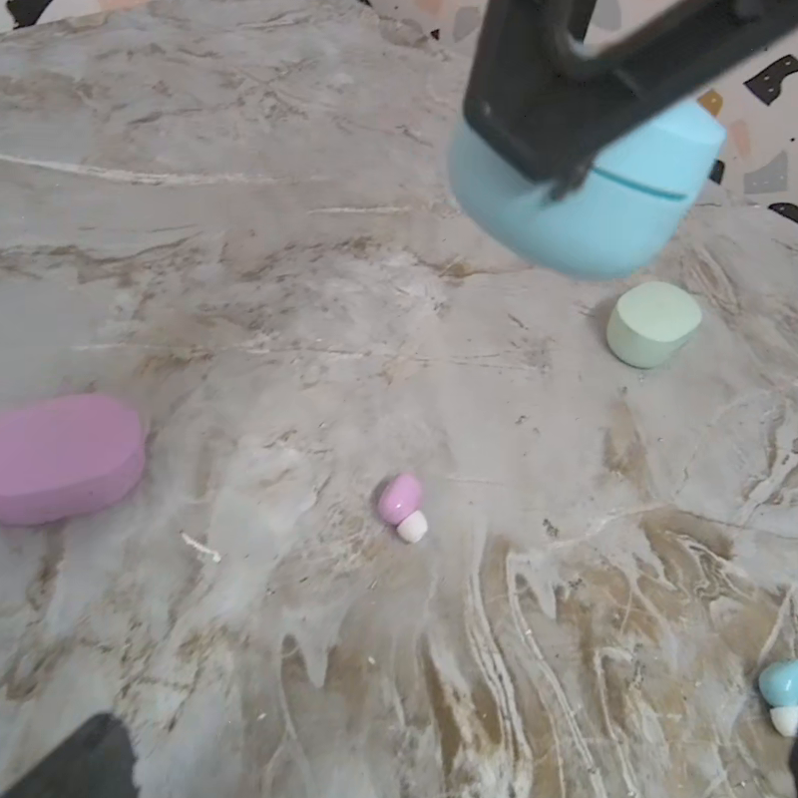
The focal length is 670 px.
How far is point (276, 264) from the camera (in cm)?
37.5
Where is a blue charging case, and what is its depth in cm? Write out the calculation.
Position in the image: (593, 197)
Edge pixels: (462, 206), (704, 184)
Size in pixels = sqrt((704 - 462)**2 + (206 - 184)**2) = 243 px
Real size ~ 3.6 cm
Depth = focal length * real size / size in pixels = 670 * 3.6 / 243 = 9.9 cm
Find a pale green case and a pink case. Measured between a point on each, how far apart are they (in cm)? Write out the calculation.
Pale green case: pixel (652, 324), depth ~ 37.3 cm
Pink case: pixel (51, 456), depth ~ 24.3 cm
Gap in the image plane ~ 26.2 cm
Depth gap = 37.3 - 24.3 = 13.0 cm
Distance = sqrt(gap in the image plane**2 + depth gap**2) = sqrt(26.2**2 + 13.0**2) = 29.2 cm
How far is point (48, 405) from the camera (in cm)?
25.7
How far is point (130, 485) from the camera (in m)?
0.260
